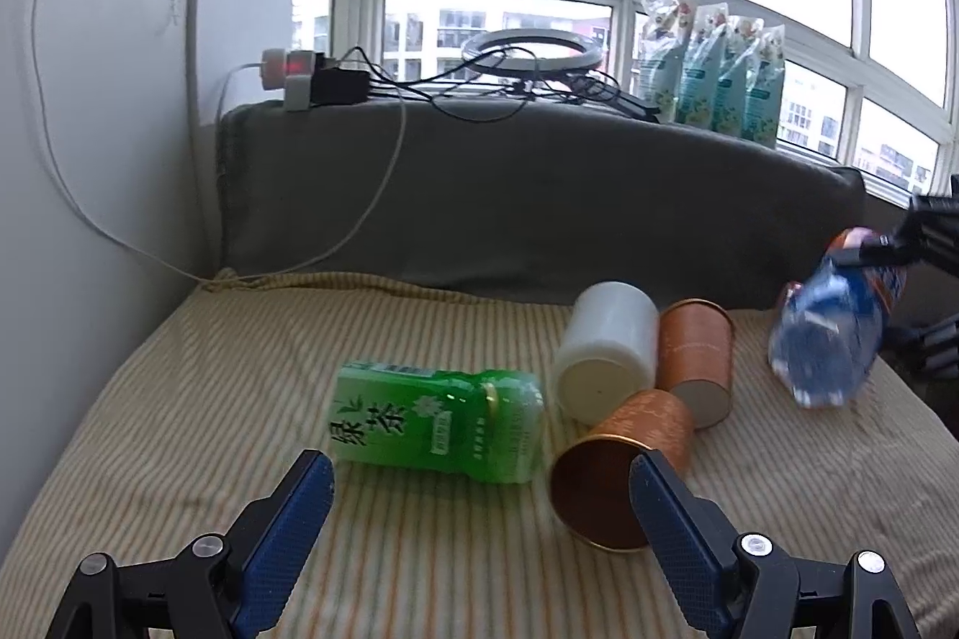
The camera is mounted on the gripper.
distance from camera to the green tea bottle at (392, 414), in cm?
I'd say 23.4cm.
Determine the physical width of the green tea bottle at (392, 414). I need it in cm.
That'd be about 5.6cm.
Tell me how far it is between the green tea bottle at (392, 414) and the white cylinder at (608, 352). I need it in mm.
That's roughly 136mm.
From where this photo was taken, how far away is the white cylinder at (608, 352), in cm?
Somewhere near 27.1cm.
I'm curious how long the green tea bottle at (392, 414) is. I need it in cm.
I'd say 11.5cm.
